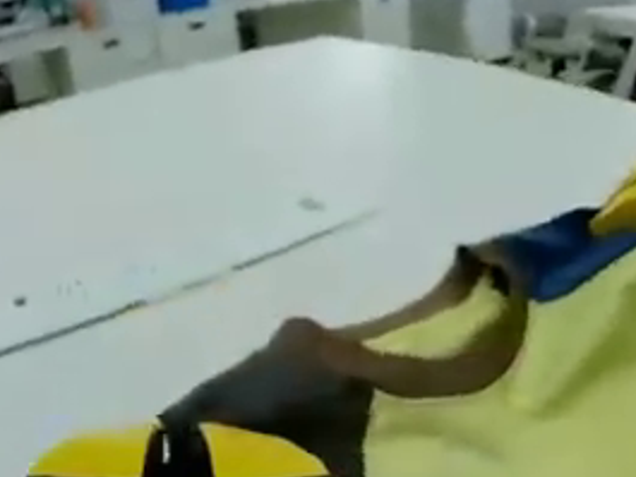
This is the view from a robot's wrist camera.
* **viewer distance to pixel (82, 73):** 1.867 m.
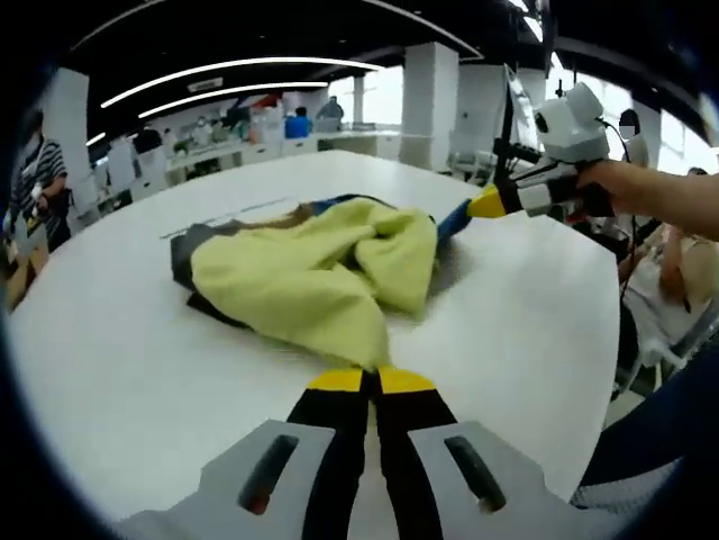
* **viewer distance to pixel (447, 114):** 3.531 m.
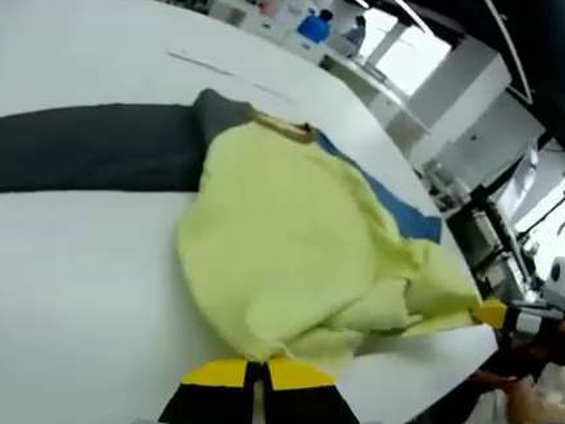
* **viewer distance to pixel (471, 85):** 3.132 m.
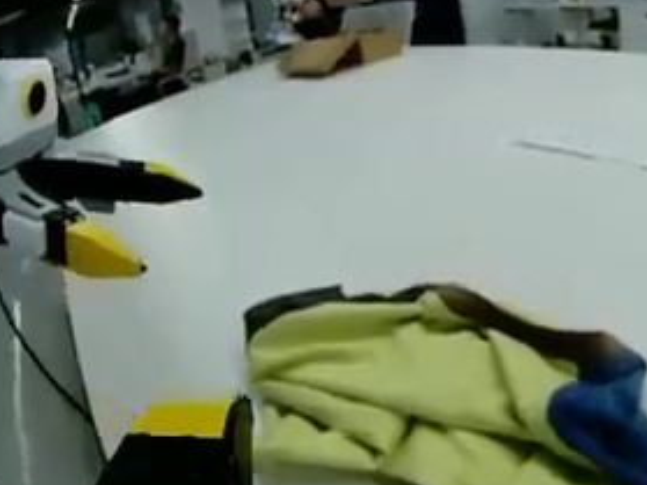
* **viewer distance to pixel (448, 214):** 0.478 m.
